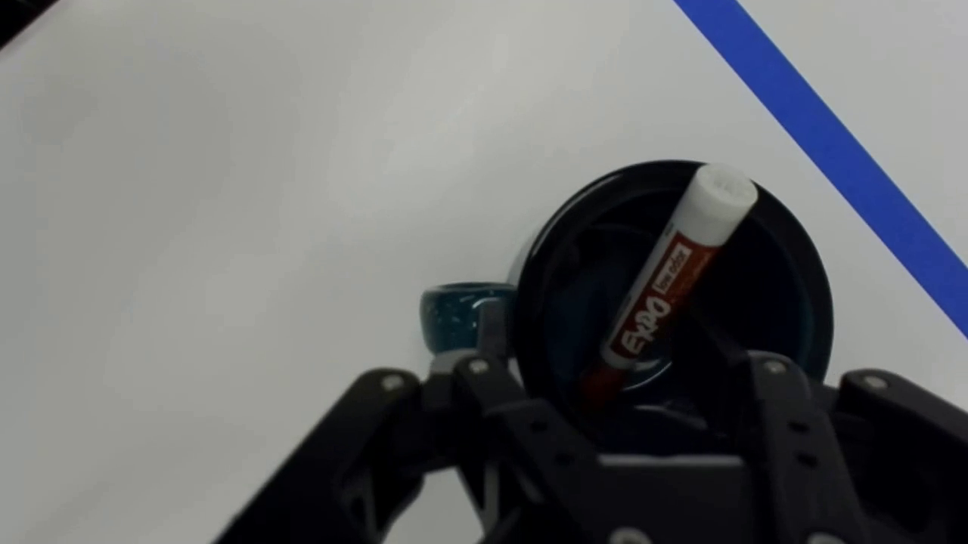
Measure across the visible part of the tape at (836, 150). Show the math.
Real size ≈ 2.2 cm
Edges: (820, 169), (855, 139)
Size in the image = √((855 − 820)² + (169 − 139)²) = 46 px
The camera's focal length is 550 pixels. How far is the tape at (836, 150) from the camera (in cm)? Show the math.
Distance from the camera = focal length × real size ÷ size in the image = 550 × 2.2 ÷ 46 = 26.3 cm
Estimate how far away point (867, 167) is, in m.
0.268
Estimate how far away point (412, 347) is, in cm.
26.1
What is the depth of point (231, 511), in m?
0.260
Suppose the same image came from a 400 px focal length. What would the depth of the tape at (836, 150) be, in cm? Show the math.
Distance from the camera = focal length × real size ÷ size in the image = 400 × 2.2 ÷ 46 = 19.1 cm
